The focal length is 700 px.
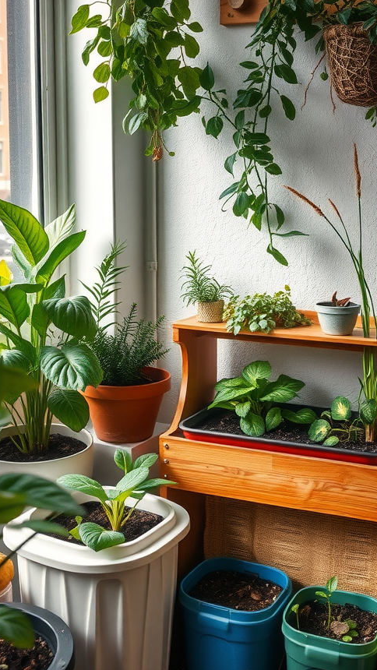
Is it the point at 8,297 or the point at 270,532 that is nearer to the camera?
the point at 8,297

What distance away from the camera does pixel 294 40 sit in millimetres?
1829

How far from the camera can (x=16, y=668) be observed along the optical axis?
4.27 feet

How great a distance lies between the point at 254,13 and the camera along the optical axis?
77.9 inches

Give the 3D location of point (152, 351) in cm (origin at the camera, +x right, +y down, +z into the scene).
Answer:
(-11, 5, 209)

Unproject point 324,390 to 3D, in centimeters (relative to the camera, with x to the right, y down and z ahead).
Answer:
(40, 17, 208)

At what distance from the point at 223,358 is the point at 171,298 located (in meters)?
0.27

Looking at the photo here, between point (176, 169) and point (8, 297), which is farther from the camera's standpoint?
point (176, 169)

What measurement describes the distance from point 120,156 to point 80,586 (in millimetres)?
1259

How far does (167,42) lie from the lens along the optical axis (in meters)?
1.92

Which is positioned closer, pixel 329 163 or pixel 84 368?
pixel 84 368

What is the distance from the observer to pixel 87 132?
2.17m

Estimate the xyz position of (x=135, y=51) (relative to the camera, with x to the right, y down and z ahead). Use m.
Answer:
(-0.15, -0.78, 1.91)

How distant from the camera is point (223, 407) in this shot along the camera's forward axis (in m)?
2.01

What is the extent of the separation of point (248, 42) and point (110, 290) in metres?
0.84

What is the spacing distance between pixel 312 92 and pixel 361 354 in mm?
764

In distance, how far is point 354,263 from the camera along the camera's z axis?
1.86 m

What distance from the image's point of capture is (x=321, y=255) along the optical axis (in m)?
2.03

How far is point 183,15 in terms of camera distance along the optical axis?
6.44 feet

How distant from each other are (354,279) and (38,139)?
1.05 m

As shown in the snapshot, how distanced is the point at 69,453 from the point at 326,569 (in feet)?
2.65
